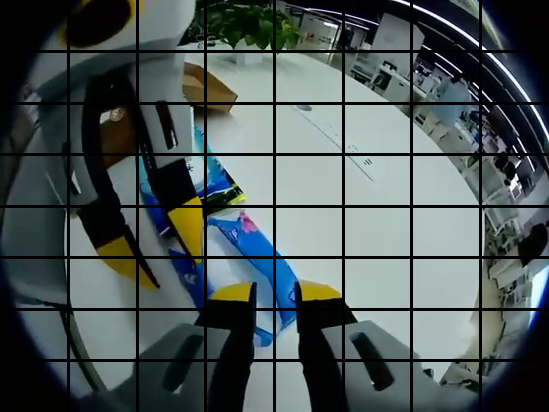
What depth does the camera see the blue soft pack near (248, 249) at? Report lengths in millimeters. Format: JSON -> {"estimate_mm": 149}
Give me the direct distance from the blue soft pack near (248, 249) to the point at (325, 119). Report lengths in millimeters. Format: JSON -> {"estimate_mm": 372}
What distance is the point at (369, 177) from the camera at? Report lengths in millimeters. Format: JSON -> {"estimate_mm": 304}
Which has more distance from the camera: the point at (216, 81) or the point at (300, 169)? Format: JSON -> {"estimate": "point at (216, 81)"}
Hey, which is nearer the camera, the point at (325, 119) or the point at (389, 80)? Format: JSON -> {"estimate": "point at (325, 119)"}
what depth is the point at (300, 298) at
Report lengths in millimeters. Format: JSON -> {"estimate_mm": 85}
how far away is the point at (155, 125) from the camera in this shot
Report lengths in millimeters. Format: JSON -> {"estimate_mm": 69}
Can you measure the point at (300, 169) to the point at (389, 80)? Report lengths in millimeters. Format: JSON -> {"estimate_mm": 3290}
